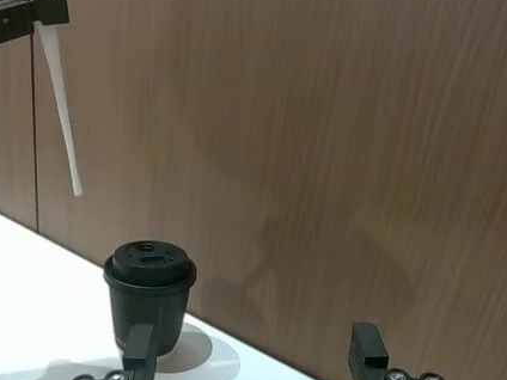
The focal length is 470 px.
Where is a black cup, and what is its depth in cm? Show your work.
Location: (151, 275)
Edge pixels: (110, 290), (186, 303)
Apparent span = √((186 - 110)² + (303 - 290)²) = 77 px
Actual span ≈ 7.2 cm
Distance = focal length × actual span / apparent span = 470 × 7.2 / 77 = 43.9 cm
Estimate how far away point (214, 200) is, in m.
0.496
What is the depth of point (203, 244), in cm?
52.2
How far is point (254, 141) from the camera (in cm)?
44.8
